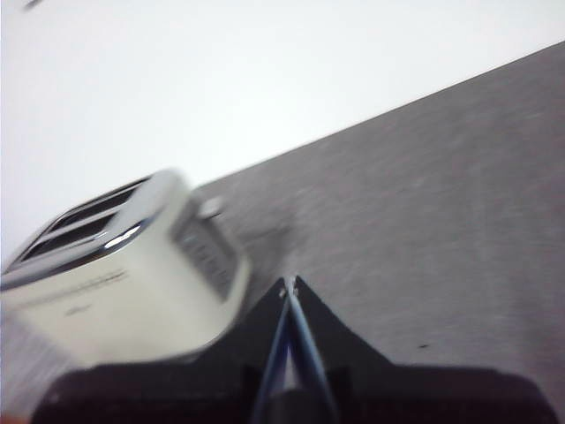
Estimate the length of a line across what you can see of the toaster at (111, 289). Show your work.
Real size ≈ 24.3 cm
Edges: (28, 327), (226, 238)
Apparent size = √((226 - 28)² + (327 - 238)²) = 217 px
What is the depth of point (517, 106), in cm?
55.9
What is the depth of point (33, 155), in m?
0.93
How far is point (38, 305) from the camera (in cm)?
42.4
